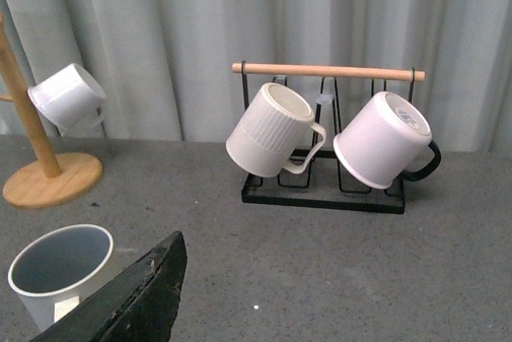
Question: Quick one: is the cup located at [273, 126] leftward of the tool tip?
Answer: yes

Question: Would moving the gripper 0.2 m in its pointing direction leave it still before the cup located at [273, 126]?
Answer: yes

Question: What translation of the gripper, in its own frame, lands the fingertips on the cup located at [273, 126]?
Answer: 0.054 m to the left / 0.143 m down / 0.351 m forward

